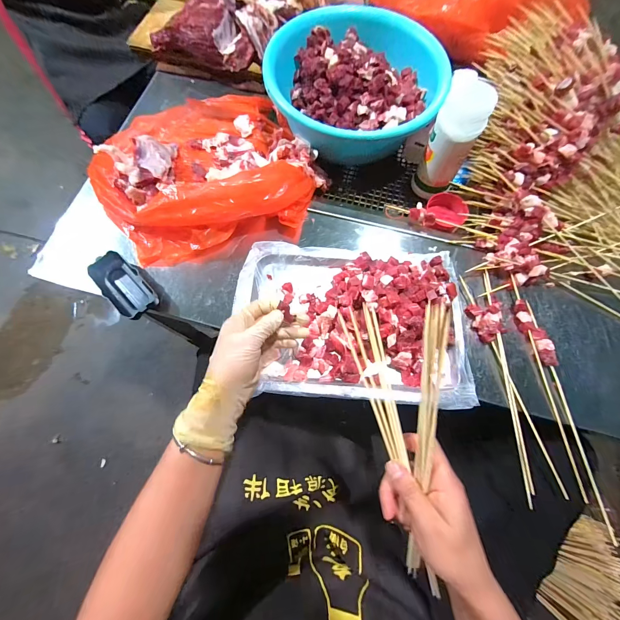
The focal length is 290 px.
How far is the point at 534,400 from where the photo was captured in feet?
1.234

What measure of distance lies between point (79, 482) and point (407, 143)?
1.201 m

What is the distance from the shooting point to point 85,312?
987 mm

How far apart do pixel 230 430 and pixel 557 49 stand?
0.631m

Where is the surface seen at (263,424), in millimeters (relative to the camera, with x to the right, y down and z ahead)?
(-75, 185, 463)

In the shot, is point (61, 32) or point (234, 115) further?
point (61, 32)

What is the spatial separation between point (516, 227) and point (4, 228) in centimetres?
167.1

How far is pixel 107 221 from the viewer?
0.513 metres

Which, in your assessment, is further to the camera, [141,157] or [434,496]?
[141,157]

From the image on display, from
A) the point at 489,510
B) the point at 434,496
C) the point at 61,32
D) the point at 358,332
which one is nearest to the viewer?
the point at 434,496

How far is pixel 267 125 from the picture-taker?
1.692ft

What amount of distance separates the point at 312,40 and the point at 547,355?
0.621 metres

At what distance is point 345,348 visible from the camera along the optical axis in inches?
15.05

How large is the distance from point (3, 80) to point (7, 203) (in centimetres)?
41.4

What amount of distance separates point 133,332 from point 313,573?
0.899 m

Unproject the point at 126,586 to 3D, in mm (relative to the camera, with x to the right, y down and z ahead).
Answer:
(-150, 225, 234)

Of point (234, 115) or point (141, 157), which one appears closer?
point (141, 157)

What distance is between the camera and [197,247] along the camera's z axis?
0.429 meters

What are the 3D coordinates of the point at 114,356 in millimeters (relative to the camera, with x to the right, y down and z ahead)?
(-632, 150, 926)

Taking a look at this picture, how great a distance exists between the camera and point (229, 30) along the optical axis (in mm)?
517

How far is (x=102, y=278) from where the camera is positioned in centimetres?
41.9

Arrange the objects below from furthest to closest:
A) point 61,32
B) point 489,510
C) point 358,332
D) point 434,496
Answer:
point 61,32 > point 489,510 > point 358,332 > point 434,496

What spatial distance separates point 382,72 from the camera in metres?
0.451
